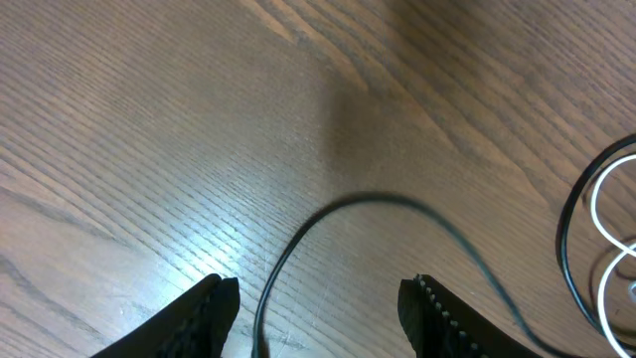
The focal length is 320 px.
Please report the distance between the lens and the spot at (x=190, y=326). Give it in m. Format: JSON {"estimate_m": 0.065}
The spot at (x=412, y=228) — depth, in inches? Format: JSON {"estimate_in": 9.2}
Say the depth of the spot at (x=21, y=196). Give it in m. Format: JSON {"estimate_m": 0.217}
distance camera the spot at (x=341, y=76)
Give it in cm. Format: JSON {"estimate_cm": 22.3}
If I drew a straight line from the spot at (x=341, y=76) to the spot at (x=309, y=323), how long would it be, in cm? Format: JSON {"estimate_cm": 17.9}
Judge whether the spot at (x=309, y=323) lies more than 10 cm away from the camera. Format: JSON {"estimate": true}
